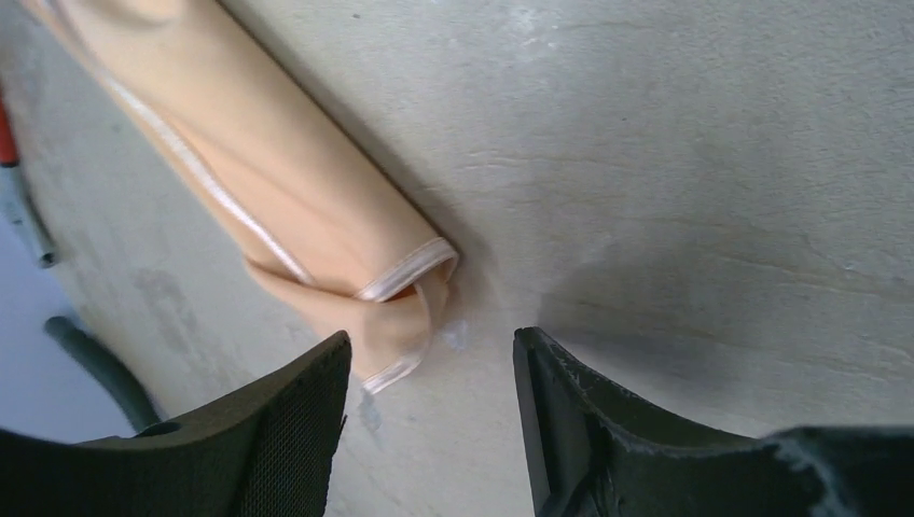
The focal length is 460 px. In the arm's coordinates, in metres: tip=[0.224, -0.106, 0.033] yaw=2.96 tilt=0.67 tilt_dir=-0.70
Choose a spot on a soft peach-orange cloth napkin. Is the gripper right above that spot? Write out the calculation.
Soft peach-orange cloth napkin: at (347, 253)
Spot straight below the gripper: (480, 305)
Offset right in the picture ≈ -0.038 m
Offset up in the picture ≈ 0.019 m
Picture right, in the arm's axes = (cos(yaw), sin(yaw)) = (cos(2.96), sin(2.96)) = (-0.984, 0.181)
Picture up, in the arm's axes = (-sin(yaw), cos(yaw)) = (-0.181, -0.984)
Move = offset right × picture right + offset up × picture up = -0.038 × (-0.984, 0.181) + 0.019 × (-0.181, -0.984) = (0.034, -0.026) m
New position = tip + move = (0.224, -0.106) + (0.034, -0.026) = (0.258, -0.132) m
Distance to move = √(0.034² + (-0.026)²) = 0.043 m
Lined up (within 0.02 m)? 0.043 ≥ 0.02, so no
